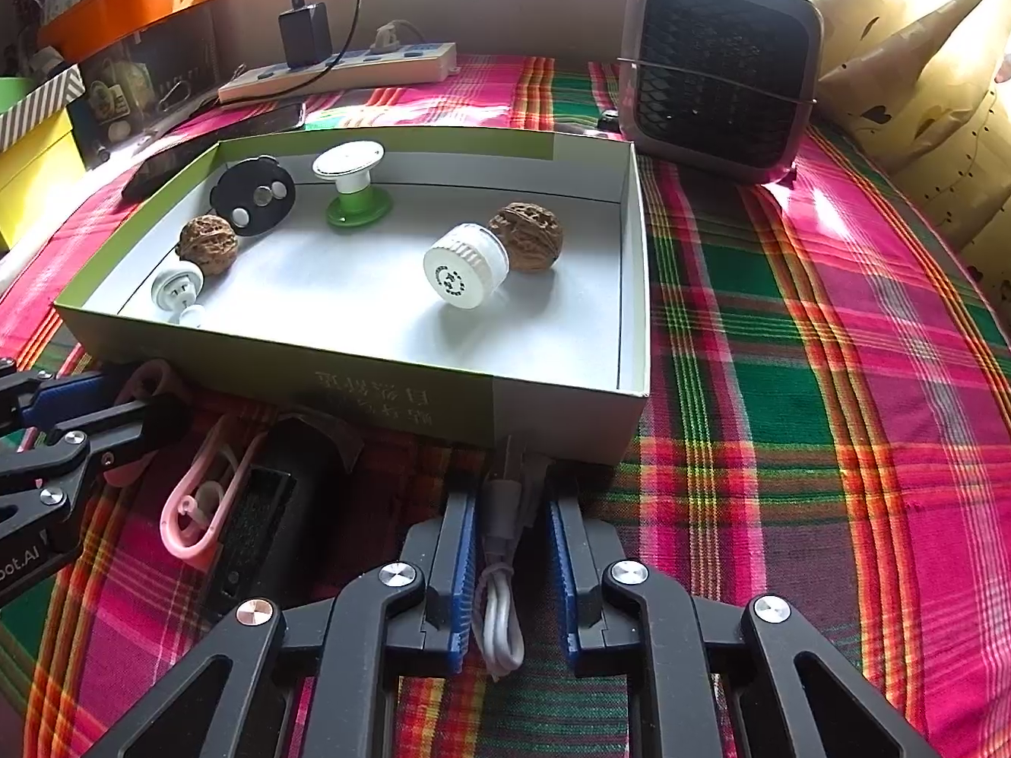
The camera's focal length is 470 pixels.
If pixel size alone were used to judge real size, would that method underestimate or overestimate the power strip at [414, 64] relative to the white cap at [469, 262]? underestimate
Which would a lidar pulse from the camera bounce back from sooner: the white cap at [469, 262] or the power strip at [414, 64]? the white cap
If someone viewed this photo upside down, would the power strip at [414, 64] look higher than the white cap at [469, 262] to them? no
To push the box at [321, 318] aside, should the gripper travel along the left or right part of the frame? left
